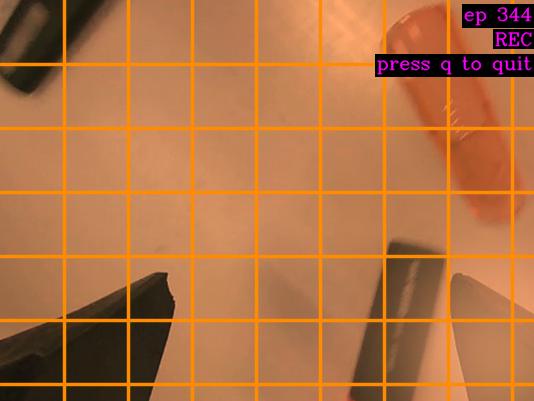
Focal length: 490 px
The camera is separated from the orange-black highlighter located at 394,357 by 0.193 m.
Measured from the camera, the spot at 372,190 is 0.202 m away.
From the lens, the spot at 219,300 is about 0.229 m away.
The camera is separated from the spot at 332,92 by 0.202 m.
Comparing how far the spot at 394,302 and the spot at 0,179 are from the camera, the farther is the spot at 0,179.
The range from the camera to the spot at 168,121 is 0.225 m.
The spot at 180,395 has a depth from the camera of 0.243 m.
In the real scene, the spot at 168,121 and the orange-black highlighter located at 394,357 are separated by 0.142 m, point to point.
